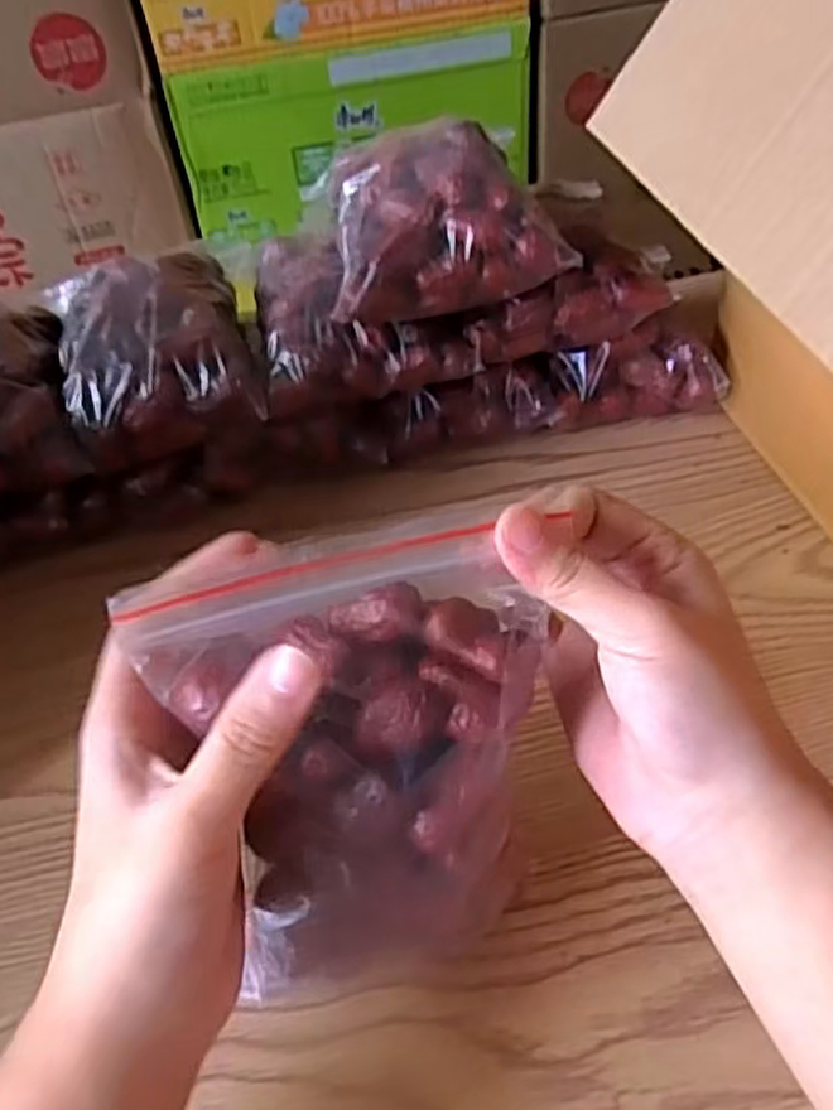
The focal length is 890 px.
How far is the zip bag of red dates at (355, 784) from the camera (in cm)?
30.1
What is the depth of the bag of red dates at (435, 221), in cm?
47.3
